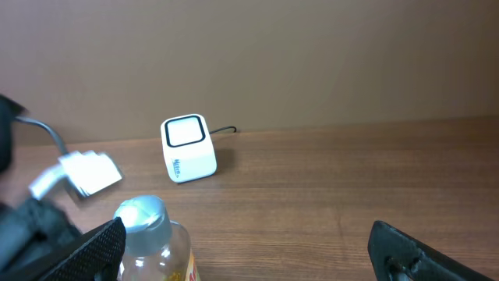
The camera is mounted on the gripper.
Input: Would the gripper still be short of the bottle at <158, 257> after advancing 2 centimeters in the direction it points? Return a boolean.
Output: true
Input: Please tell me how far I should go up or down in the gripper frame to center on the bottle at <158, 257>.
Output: down 5.7 centimeters
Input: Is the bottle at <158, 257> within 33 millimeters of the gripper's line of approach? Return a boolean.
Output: false
